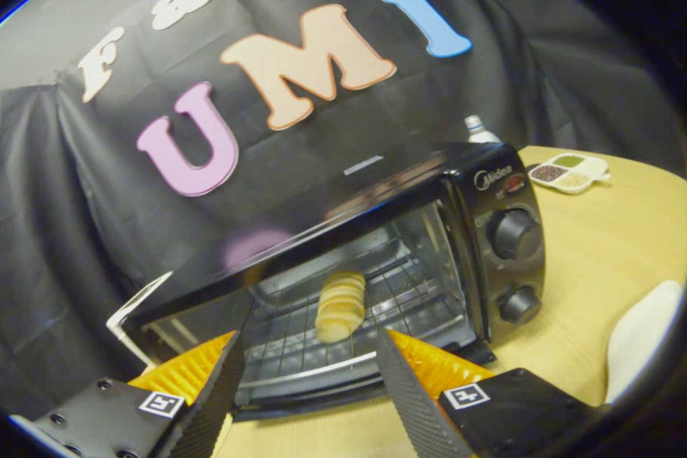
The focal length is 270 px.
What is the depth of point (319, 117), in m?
0.57
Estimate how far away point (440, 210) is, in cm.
14.5
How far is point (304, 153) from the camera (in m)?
0.61
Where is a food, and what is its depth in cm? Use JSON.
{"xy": [342, 307], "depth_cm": 22.8}
